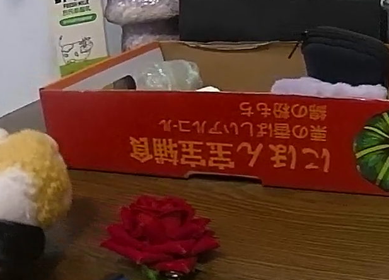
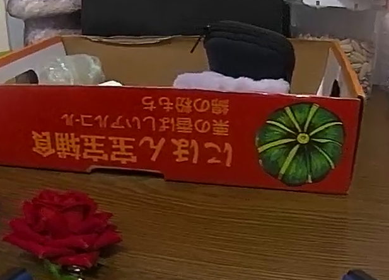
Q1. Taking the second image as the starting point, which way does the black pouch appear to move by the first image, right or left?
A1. Right

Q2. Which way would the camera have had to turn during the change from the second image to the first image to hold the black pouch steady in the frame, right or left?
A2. Right

